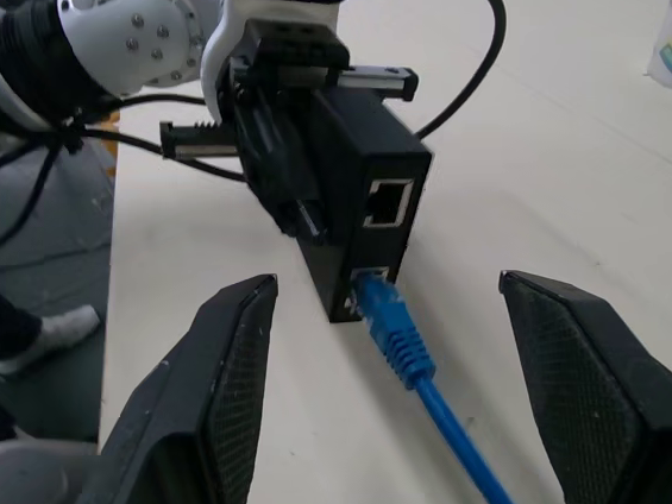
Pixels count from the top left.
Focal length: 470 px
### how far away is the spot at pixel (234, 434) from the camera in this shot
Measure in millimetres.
About 70 mm

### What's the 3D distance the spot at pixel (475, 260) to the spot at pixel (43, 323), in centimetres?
About 115.1 cm

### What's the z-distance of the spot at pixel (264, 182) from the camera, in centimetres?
About 14.2 cm

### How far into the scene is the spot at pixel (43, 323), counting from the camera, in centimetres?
About 111.1 cm

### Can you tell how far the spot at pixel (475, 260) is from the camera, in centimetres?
About 27.4 cm

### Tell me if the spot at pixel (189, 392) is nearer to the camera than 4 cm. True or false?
False

